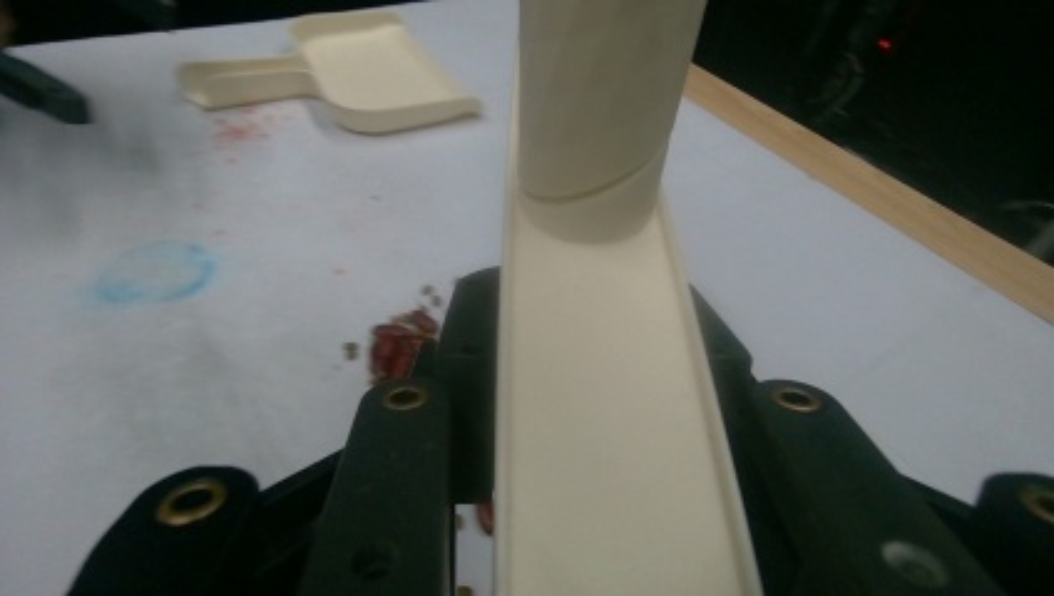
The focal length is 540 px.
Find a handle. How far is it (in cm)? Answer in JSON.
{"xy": [224, 83], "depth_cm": 35.9}
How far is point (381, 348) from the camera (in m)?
0.239
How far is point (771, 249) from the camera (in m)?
0.315
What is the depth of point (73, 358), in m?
0.223
